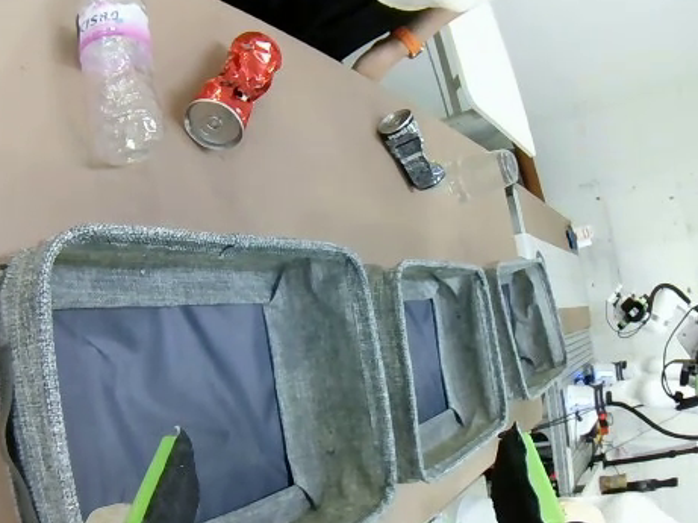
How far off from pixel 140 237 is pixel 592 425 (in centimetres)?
226.4

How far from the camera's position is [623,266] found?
10.986ft

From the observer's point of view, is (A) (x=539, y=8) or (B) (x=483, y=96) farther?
(A) (x=539, y=8)

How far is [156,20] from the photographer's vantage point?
436 mm

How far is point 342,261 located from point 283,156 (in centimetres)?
15.5

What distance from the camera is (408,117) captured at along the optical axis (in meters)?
0.727

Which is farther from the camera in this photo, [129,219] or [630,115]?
[630,115]

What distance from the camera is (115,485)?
30.8 centimetres

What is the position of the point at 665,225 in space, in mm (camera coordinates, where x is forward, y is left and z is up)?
(3196, -2080, 269)

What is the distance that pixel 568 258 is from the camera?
104.86 inches

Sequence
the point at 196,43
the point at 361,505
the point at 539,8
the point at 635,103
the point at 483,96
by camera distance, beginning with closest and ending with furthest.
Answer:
the point at 361,505, the point at 196,43, the point at 483,96, the point at 539,8, the point at 635,103

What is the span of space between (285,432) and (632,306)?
1728 mm

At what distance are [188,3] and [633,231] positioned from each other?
3.494m

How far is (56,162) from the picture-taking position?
332 millimetres

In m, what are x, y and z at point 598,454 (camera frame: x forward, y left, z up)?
(2.356, -1.224, -0.904)

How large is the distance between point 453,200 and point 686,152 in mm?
3058

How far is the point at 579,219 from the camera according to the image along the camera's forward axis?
3.516 metres

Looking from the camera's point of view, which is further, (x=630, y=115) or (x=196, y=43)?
(x=630, y=115)

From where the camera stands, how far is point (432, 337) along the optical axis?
0.728 meters

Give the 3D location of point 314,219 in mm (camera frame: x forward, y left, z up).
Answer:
(571, 36, 44)

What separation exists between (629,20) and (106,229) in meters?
3.117

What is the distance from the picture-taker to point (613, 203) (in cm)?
338.5

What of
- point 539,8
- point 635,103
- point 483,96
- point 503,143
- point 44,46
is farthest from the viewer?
point 635,103
